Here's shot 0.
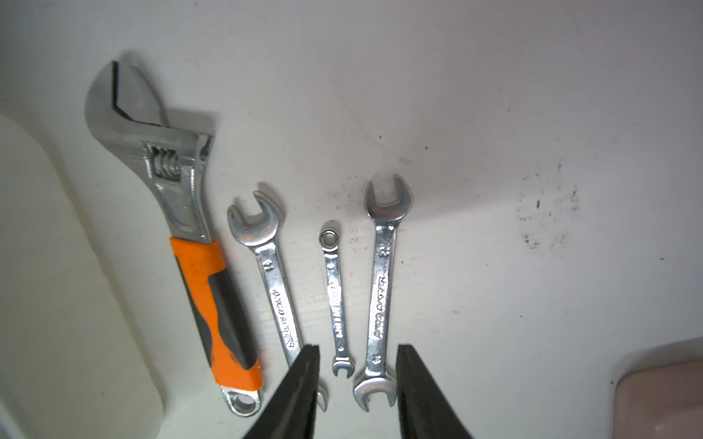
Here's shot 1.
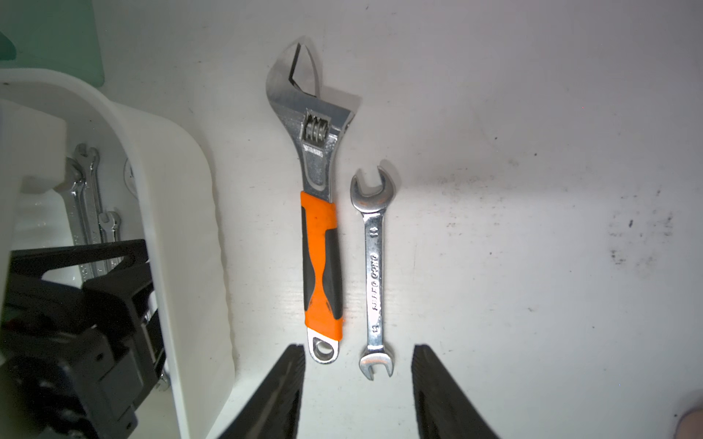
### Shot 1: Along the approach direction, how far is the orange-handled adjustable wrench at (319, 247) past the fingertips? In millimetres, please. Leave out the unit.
76

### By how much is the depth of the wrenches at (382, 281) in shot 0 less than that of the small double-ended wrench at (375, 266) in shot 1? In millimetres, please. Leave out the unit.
24

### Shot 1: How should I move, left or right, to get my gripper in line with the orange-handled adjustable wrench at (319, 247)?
left

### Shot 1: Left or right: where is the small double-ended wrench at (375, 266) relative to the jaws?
right

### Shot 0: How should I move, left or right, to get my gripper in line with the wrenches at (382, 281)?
right

